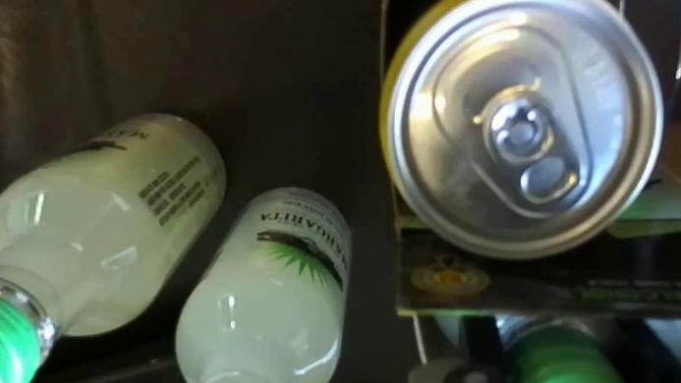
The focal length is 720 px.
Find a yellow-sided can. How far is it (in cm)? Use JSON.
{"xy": [519, 85], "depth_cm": 14.6}
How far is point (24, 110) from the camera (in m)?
0.279
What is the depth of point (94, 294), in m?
0.183
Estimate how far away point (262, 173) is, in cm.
29.4
